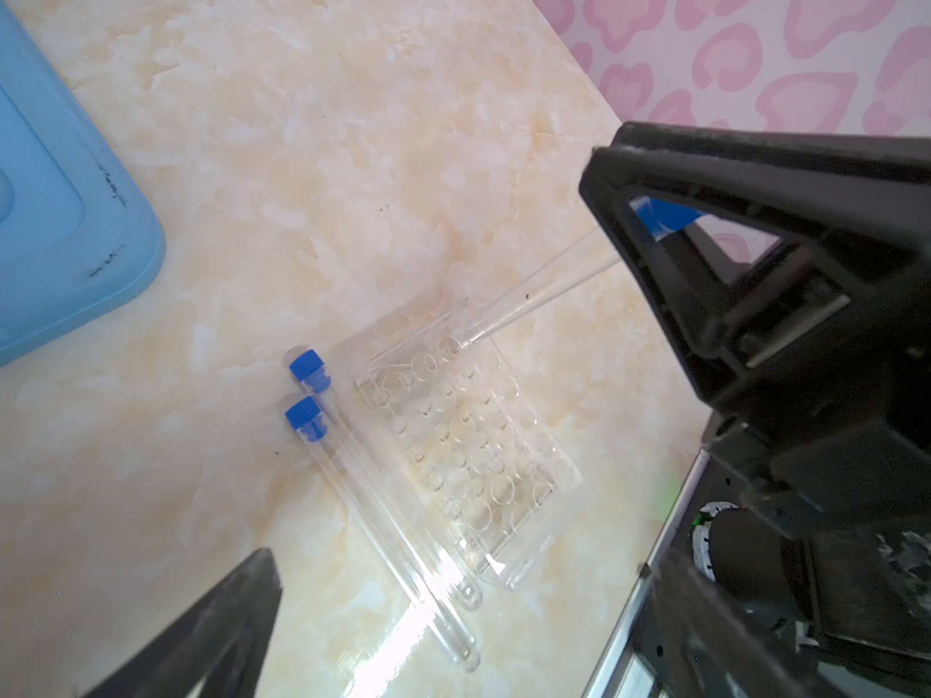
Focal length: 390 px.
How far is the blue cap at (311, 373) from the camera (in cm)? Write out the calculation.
True size ≈ 2.2 cm
Opposite edges: (299, 356), (324, 390)
Size in the image = √((324 - 299)² + (390 - 356)²) = 42 px
Depth = focal length · true size / size in the image = 390 · 2.2 / 42 = 20.4 cm
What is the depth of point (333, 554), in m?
0.200
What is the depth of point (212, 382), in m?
0.200
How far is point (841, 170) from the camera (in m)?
0.093
